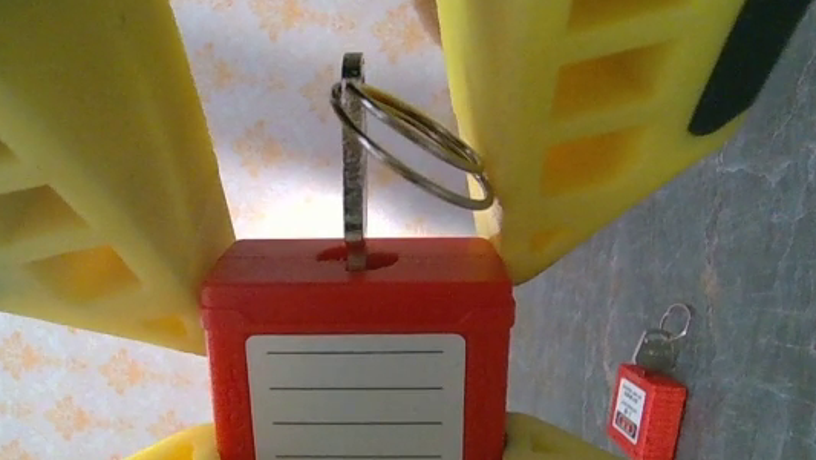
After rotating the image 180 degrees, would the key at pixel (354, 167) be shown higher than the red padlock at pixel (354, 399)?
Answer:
No.
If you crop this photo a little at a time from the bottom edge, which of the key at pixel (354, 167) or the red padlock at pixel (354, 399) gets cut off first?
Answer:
The red padlock.
